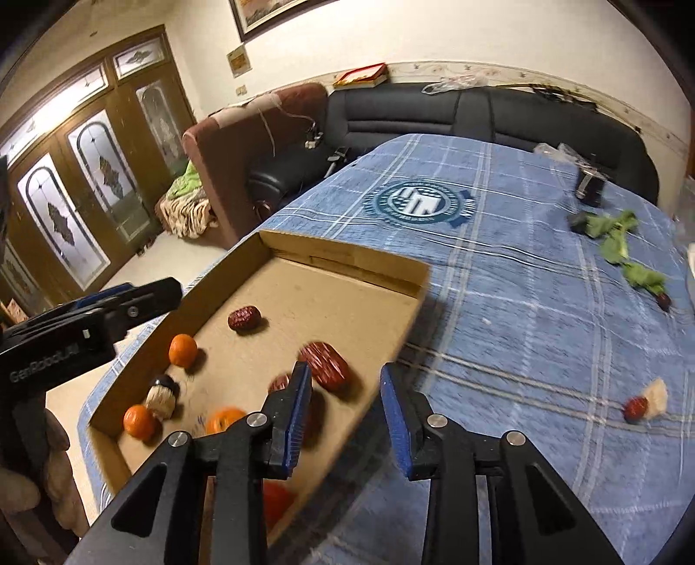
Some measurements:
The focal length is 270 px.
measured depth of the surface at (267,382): 19.4 cm
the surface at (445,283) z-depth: 23.2 cm
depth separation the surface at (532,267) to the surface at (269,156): 111.6 cm
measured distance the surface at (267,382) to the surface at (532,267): 27.0 cm
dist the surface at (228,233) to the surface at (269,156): 52.9 cm
